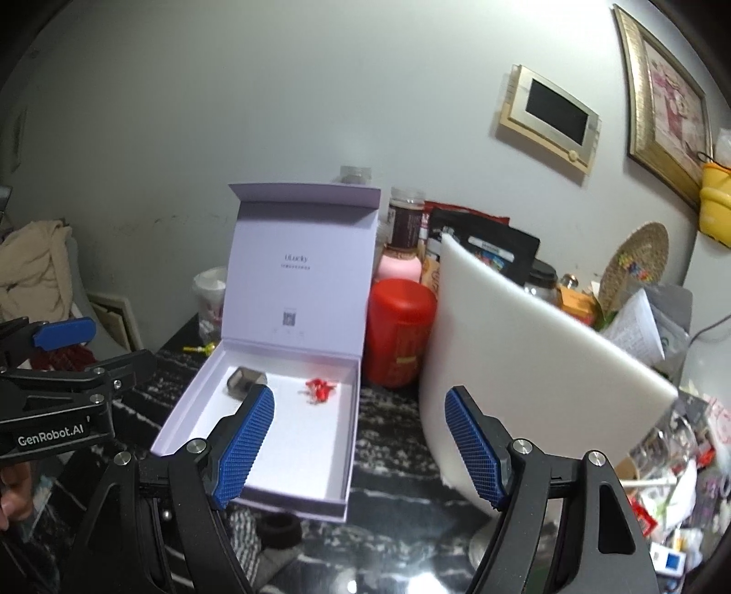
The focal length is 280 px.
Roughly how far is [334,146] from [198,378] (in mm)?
468

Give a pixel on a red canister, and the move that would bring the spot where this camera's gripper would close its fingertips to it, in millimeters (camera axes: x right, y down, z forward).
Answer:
(400, 334), offset (53, -6, 250)

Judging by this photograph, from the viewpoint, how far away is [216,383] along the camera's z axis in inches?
15.21

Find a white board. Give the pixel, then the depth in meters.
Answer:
(526, 366), 0.203 meters

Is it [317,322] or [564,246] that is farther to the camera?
[564,246]

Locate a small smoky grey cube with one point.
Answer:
(246,382)

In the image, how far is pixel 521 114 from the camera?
37.0 centimetres

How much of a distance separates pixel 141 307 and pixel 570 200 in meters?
1.241

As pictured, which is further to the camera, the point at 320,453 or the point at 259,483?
the point at 320,453

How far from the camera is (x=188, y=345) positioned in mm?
466

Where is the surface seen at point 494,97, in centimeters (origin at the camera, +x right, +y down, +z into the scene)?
(26.2, -42.0, 38.4)

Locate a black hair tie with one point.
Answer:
[279, 530]

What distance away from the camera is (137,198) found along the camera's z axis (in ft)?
1.830

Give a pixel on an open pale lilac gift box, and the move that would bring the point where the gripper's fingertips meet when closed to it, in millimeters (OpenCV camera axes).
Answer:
[338, 462], offset (-28, 148, 182)

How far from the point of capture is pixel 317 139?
471 millimetres

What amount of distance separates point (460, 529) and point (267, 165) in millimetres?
685

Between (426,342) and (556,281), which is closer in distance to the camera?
(426,342)

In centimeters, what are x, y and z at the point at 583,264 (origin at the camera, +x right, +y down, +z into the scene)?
(53.2, -11.2, 50.9)

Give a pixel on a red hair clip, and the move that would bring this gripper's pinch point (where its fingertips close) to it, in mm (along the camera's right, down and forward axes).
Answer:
[320, 391], offset (-58, 77, 260)

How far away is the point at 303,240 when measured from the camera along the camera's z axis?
0.402m

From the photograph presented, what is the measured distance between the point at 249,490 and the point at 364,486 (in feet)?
0.440

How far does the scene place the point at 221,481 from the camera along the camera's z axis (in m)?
0.062

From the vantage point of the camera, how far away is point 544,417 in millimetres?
188
